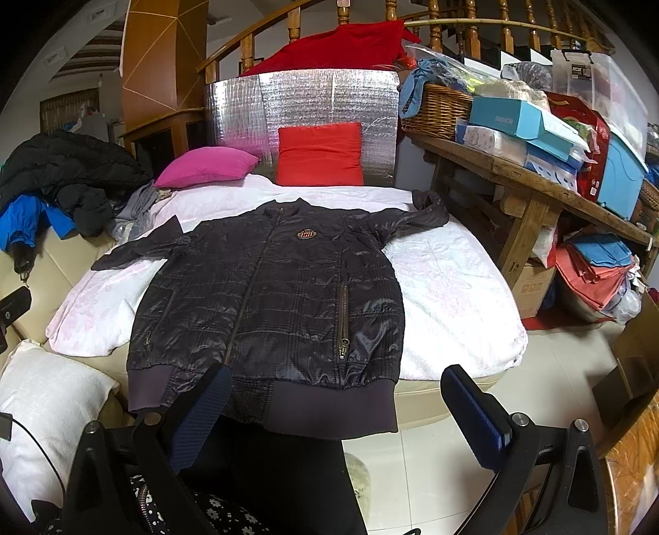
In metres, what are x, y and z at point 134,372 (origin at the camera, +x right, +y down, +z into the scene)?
(-0.323, 0.134, 0.298)

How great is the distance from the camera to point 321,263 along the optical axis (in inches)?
19.00

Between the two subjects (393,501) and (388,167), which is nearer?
(393,501)

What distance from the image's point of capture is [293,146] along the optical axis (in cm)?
103.6

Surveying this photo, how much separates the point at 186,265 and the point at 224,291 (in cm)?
16.4

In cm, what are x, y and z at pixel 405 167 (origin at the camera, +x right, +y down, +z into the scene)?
(37.3, -63.7, 117.1)

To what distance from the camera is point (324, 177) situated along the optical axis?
100.3 cm

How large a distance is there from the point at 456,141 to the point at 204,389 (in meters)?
0.934

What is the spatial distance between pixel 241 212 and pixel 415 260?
574mm

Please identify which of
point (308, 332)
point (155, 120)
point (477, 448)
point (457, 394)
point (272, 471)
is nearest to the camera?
point (477, 448)

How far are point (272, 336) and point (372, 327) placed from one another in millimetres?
145

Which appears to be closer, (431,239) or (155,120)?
(431,239)

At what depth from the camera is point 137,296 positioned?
43.1 cm

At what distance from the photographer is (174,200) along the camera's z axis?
80.6 centimetres

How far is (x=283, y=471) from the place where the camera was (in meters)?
0.236

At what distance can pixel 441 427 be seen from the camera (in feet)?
2.006

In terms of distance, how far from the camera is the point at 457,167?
3.559ft
